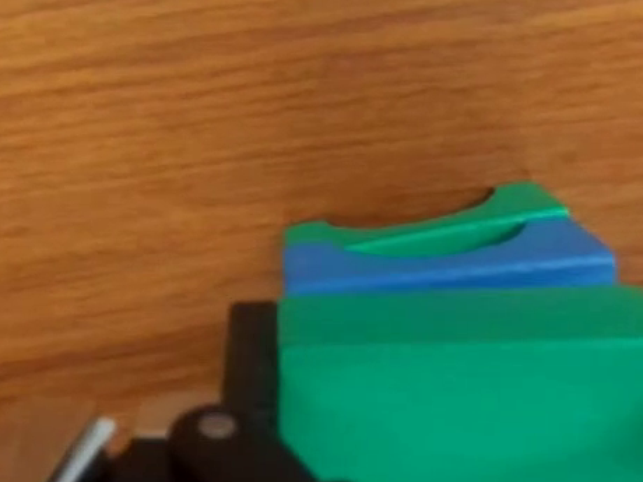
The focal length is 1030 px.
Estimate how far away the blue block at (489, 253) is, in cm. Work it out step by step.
Actual size ≈ 6.2 cm
Opposite edges: (284, 260), (609, 249)
Size in the image = √((609 − 284)² + (260 − 249)²) = 325 px
Depth = focal length × actual size / size in the image = 1030 × 6.2 / 325 = 19.6 cm
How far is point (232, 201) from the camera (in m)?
0.238
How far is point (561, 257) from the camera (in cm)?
19.0
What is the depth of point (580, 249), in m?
0.194
